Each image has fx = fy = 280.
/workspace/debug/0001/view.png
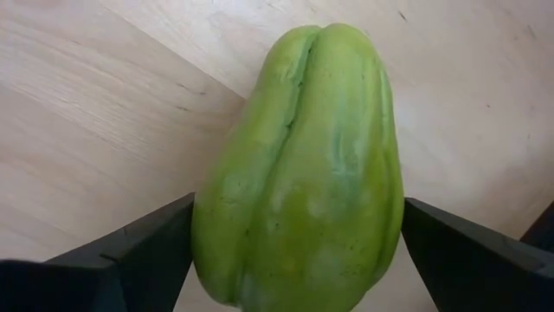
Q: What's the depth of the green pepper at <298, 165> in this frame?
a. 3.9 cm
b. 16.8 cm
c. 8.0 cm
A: c
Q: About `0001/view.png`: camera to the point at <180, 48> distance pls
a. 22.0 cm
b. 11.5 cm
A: b
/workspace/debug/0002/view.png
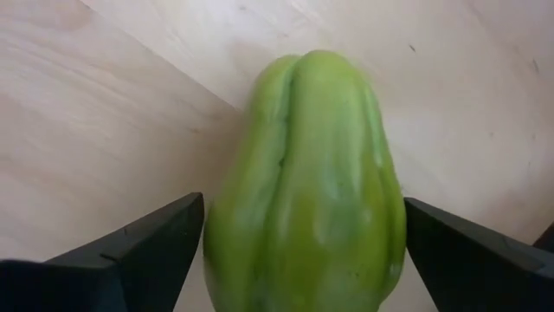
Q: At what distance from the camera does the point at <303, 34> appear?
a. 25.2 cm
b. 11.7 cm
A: b
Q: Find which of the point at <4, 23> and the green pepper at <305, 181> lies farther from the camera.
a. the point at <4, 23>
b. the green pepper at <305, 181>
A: a
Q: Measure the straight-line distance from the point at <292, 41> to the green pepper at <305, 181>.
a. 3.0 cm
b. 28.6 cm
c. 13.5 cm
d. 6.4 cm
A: d
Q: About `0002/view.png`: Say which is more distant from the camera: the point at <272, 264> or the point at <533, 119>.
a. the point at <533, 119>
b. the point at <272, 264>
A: a
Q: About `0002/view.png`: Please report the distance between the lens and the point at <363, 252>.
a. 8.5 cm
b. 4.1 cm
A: a
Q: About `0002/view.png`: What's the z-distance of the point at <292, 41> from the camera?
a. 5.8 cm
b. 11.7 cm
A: b
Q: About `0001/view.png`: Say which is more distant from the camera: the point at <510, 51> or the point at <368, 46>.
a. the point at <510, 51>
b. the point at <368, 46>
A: a
